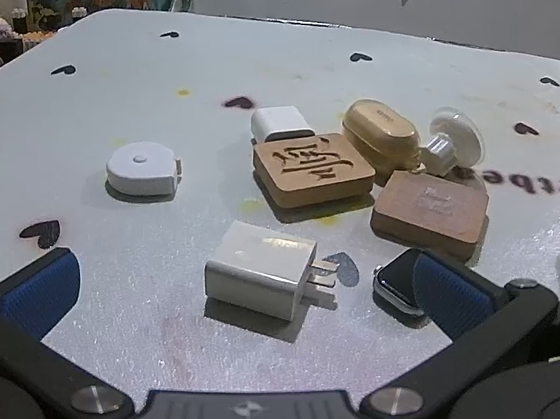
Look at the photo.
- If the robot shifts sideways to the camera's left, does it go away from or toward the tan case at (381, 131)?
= away from
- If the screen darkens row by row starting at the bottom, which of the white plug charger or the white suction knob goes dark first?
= the white plug charger
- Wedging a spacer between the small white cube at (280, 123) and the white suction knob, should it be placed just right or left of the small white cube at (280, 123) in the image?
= right
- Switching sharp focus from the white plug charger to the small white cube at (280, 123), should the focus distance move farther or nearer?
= farther
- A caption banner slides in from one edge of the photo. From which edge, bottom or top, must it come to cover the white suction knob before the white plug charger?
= top
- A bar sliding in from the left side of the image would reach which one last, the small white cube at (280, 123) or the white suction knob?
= the white suction knob
